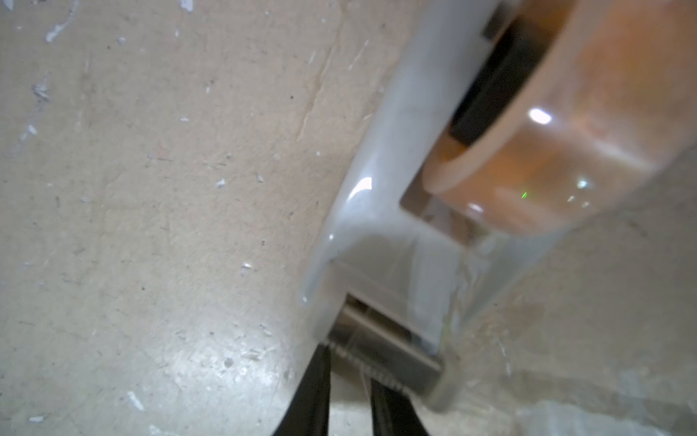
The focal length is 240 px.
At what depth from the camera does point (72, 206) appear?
0.322ft

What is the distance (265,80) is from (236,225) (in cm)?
5.4

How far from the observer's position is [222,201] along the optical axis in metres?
0.096

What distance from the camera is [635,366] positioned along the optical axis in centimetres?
9.5

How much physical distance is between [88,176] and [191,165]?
0.042 m

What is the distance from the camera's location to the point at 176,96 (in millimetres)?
95

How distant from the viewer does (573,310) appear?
95 millimetres

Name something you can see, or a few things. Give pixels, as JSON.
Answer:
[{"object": "brownish roll", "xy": [603, 124]}]

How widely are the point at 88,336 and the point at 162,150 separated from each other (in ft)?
0.257

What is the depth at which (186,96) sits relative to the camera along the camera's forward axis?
9.5 cm

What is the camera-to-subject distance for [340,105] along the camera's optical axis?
0.093 meters

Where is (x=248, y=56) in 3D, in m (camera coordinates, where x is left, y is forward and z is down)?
(0.038, 0.094, -0.058)

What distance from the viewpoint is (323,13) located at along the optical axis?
0.302ft

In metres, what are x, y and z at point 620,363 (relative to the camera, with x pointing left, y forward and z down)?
(-0.107, 0.095, 0.053)

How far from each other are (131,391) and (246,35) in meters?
0.142
